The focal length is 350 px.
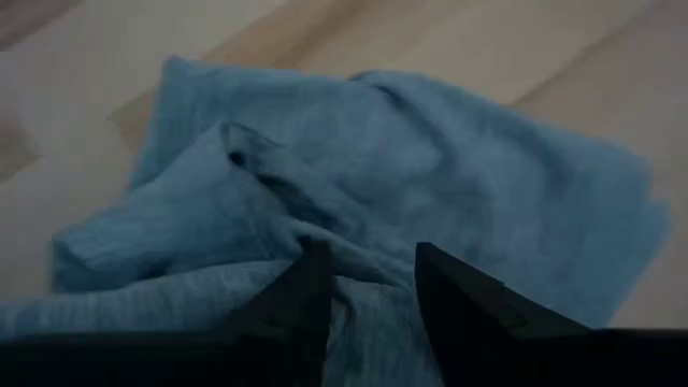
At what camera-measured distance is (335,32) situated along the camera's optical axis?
0.150 metres

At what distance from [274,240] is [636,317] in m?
0.177

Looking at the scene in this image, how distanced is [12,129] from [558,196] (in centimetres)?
22.1

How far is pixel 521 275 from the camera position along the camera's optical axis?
13.5 cm

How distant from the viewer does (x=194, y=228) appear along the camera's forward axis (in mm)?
114

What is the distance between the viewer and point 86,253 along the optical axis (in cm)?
10.7

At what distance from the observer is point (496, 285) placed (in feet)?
0.244

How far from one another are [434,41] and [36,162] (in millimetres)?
174

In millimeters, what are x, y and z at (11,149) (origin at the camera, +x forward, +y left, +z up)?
(137, 133, 19)

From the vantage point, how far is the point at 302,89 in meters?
0.130

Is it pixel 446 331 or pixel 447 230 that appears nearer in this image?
pixel 446 331

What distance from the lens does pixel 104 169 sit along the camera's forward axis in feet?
0.461

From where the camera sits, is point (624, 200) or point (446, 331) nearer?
point (446, 331)

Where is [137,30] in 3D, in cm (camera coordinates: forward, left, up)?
(14.1, 8.6, 6.8)

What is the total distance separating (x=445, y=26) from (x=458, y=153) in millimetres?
64

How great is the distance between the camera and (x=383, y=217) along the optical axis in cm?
13.1
